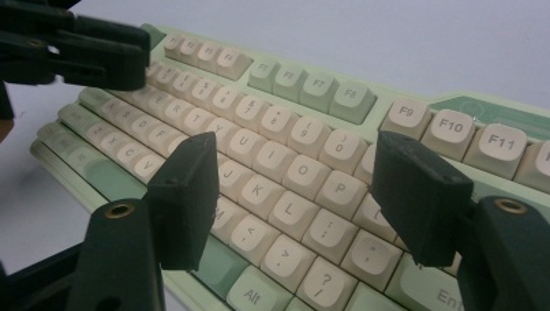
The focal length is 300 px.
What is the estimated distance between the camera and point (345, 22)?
0.799 feet

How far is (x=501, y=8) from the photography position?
0.210 metres

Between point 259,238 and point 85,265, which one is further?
point 259,238

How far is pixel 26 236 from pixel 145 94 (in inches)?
4.86

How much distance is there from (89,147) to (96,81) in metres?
0.052

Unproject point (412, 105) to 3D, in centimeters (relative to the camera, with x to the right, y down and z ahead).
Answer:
(6.3, -2.3, 13.4)

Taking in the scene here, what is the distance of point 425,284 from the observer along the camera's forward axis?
0.103 metres

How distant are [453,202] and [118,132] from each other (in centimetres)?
18.7

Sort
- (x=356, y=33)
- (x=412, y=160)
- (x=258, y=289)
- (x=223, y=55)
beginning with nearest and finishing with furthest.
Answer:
1. (x=412, y=160)
2. (x=258, y=289)
3. (x=223, y=55)
4. (x=356, y=33)

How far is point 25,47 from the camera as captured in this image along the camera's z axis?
131 millimetres

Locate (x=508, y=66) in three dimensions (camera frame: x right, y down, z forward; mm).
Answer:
(145, -55, 182)

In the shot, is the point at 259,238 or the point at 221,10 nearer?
the point at 259,238

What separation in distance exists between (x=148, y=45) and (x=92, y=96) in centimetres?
6.9

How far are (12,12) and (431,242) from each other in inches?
8.75

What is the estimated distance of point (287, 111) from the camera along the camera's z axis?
155 millimetres

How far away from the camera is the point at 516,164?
11.3 centimetres

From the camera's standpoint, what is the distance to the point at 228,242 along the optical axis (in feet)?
0.432

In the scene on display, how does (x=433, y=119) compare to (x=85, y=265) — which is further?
(x=433, y=119)

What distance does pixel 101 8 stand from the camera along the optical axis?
0.375 m

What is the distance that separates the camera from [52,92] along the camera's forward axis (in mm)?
290

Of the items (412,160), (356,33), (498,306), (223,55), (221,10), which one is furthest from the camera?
(221,10)

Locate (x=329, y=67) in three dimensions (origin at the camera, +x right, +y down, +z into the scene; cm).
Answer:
(4.0, -6.5, 21.9)

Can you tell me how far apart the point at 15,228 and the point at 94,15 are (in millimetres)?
284
